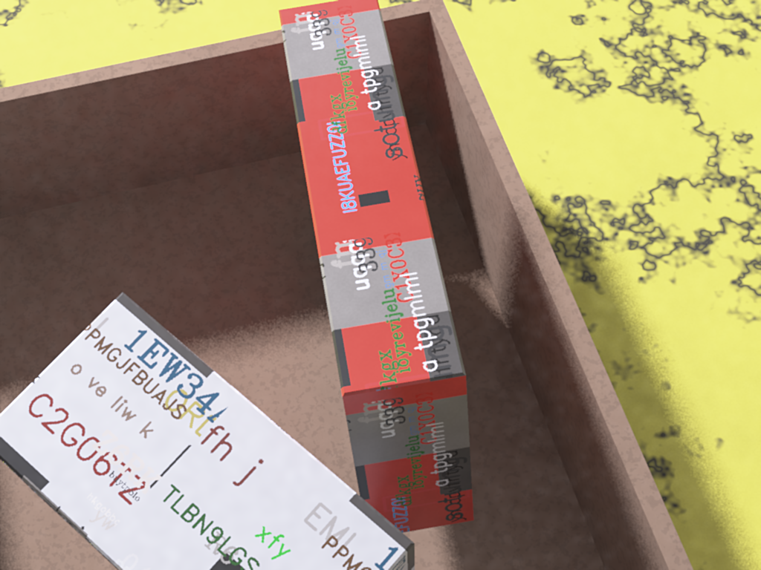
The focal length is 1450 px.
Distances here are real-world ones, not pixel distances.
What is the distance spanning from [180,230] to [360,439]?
215 millimetres

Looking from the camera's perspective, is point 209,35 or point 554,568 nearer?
point 554,568

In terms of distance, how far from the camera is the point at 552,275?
0.53 meters

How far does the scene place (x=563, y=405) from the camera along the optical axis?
546 mm

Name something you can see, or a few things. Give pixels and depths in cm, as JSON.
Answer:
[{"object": "box", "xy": [379, 269], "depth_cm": 45.7}]

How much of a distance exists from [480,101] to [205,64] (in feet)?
0.38

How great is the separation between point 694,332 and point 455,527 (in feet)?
0.45

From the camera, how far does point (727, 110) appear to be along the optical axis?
675 mm

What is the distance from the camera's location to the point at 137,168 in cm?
63.7

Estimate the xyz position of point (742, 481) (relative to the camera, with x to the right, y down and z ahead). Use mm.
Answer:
(142, 77, 567)

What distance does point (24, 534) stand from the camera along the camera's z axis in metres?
0.55

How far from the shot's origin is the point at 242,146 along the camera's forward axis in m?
0.64

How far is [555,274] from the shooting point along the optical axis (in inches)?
20.94

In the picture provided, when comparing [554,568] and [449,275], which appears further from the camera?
[449,275]

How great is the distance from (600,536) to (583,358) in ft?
0.24

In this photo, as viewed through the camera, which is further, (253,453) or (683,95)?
(683,95)

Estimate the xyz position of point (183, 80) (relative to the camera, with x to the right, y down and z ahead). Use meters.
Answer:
(-0.082, -0.085, 0.600)

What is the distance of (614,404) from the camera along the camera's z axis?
50.1 cm
